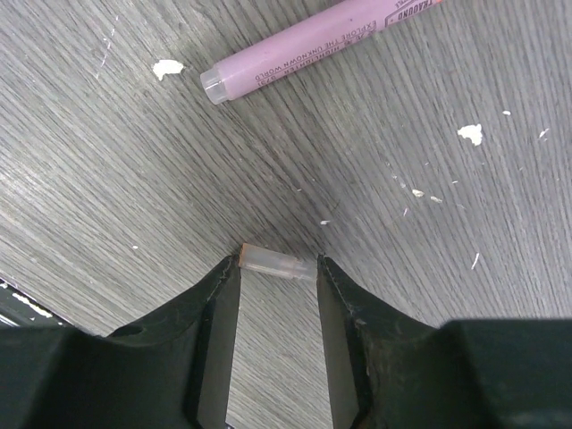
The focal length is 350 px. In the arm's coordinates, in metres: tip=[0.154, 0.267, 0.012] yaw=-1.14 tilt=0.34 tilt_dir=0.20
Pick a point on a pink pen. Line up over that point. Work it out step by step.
Pink pen: pixel (352, 20)
Going straight down, the gripper lands at: (275, 256)
Gap right in the image: about 0.020 m
Gap up in the image: about 0.090 m
Image right, in the arm's axes = (cos(yaw), sin(yaw)) = (cos(-1.14), sin(-1.14)) = (0.418, -0.909)
Image up, in the arm's axes = (-sin(yaw), cos(yaw)) = (0.909, 0.418)
Move = gap right * image right + gap up * image up = 0.020 * (0.418, -0.909) + 0.090 * (0.909, 0.418) = (0.090, 0.019) m
New position = tip + move = (0.154, 0.267) + (0.090, 0.019) = (0.244, 0.286) m
Length of the move = sqrt(0.090^2 + 0.019^2) = 0.092 m
Lined up before the move (within 0.02 m)? 0.092 >= 0.02, so no
